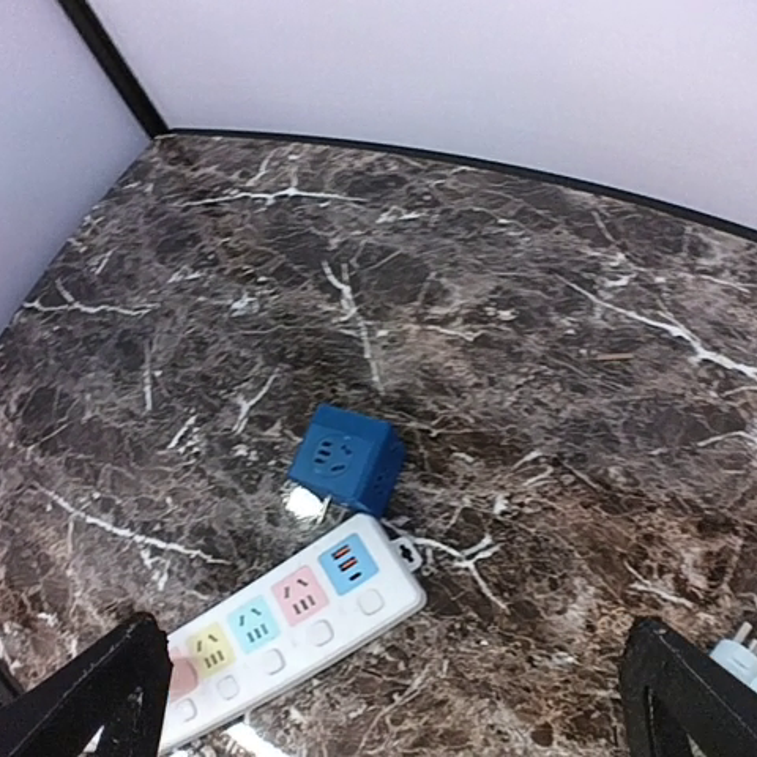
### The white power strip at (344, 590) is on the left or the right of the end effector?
Left

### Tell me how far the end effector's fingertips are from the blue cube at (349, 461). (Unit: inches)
10.7 inches

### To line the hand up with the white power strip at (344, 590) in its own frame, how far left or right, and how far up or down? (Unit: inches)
1.4 inches left, then 7.6 inches down

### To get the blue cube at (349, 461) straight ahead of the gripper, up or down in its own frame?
Down

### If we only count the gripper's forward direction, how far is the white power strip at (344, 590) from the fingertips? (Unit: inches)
7.5 inches

